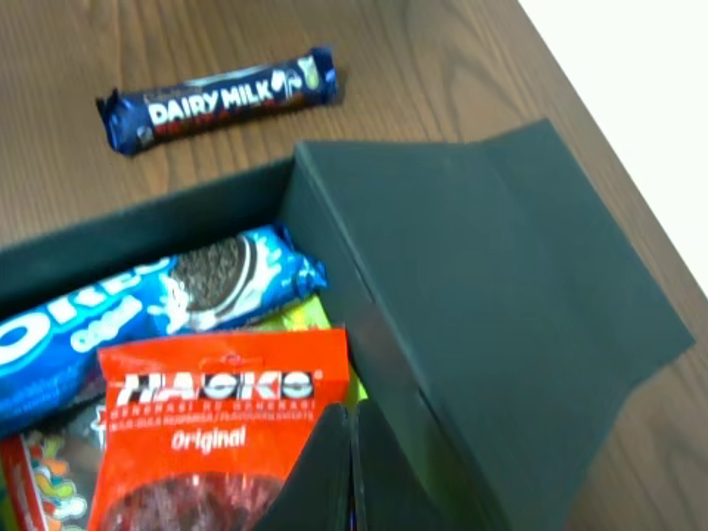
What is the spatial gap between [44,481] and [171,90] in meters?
0.210

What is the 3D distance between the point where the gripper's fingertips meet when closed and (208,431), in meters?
0.128

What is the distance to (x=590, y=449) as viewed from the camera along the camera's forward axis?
24.7 cm

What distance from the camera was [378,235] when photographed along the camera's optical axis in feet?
0.743

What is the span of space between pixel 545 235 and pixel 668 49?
16.1cm

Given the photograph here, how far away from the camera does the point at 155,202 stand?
0.205m

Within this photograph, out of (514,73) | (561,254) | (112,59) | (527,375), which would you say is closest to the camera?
(527,375)

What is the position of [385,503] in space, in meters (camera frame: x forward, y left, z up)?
(0.061, -0.004, -0.030)

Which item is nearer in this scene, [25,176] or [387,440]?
[387,440]

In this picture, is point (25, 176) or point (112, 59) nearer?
point (25, 176)

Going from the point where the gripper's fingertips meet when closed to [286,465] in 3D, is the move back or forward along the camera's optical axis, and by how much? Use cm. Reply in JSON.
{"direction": "forward", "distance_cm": 10.7}

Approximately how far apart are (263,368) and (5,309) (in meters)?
0.119

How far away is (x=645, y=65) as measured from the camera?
36.0cm

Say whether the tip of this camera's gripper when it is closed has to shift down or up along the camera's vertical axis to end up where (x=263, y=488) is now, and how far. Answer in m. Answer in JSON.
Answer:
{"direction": "down", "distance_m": 0.058}

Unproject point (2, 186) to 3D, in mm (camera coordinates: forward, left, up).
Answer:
(255, 192, 43)

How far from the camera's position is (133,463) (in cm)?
19.4

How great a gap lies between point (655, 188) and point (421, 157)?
0.737 feet

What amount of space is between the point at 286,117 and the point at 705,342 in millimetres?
345

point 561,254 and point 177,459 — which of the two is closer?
point 177,459

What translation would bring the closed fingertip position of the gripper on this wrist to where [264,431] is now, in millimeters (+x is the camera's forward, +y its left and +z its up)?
(112, 37, -38)

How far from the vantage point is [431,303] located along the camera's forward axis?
0.225 m

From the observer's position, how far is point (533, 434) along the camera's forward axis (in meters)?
0.222

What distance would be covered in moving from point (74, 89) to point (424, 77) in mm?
241

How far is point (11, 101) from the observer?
27.1 cm

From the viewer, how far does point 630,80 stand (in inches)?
14.62

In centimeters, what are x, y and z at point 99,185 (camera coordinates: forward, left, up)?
(27.0, 14.6, 4.6)

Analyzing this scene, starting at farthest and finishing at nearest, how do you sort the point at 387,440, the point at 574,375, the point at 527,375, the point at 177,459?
the point at 574,375 > the point at 527,375 > the point at 177,459 > the point at 387,440
